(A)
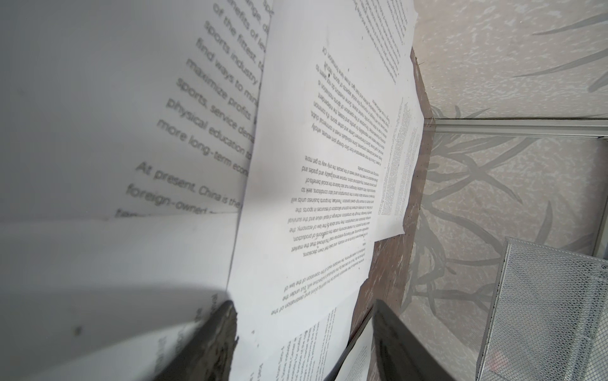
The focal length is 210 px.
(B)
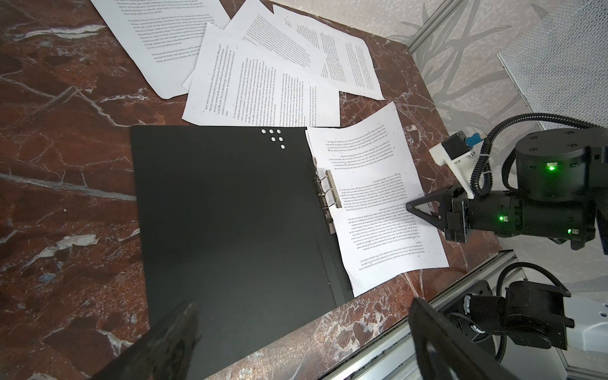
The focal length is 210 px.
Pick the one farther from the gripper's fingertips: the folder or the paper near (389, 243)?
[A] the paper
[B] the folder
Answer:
A
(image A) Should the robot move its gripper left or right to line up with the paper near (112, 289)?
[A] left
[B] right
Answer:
A
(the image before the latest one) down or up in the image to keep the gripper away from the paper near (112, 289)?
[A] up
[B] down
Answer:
B
